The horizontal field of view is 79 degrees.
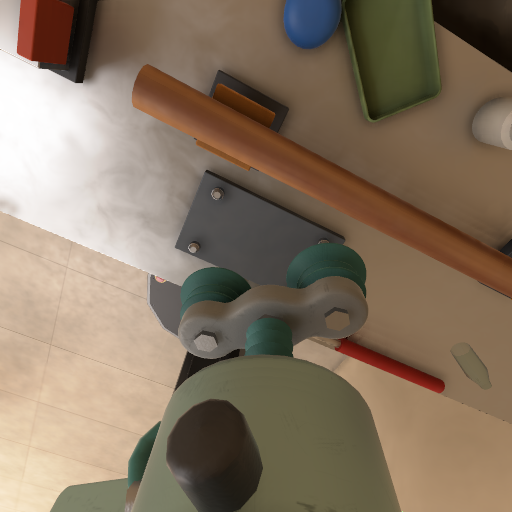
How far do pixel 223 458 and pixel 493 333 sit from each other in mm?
707

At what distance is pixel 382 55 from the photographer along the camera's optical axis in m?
0.376

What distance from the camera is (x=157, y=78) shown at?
11.69 inches

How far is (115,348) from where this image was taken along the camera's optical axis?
5.925ft

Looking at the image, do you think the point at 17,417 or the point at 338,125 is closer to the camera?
the point at 338,125

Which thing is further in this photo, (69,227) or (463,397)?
(463,397)

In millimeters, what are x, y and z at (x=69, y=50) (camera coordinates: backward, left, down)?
(-373, 226, -249)

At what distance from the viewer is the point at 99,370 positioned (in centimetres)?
190.5

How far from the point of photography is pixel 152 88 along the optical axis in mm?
296

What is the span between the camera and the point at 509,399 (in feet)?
2.151

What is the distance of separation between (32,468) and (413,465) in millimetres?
2958

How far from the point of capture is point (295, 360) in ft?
0.215

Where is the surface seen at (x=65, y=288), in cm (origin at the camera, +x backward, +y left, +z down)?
(-161.4, 99.7, 17.0)

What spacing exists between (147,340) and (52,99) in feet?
5.074

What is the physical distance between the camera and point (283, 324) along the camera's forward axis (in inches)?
4.10

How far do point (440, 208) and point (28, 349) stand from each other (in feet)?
7.352

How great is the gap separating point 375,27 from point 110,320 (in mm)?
1755

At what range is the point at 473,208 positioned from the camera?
46.3 cm

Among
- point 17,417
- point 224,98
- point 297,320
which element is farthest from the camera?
point 17,417

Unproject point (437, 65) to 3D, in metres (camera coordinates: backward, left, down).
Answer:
(-0.362, -0.213, -0.224)

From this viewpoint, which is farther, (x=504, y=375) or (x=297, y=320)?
(x=504, y=375)

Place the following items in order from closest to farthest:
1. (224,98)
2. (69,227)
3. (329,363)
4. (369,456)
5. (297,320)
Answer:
(369,456)
(297,320)
(224,98)
(69,227)
(329,363)

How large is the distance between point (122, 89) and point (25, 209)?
0.264 meters
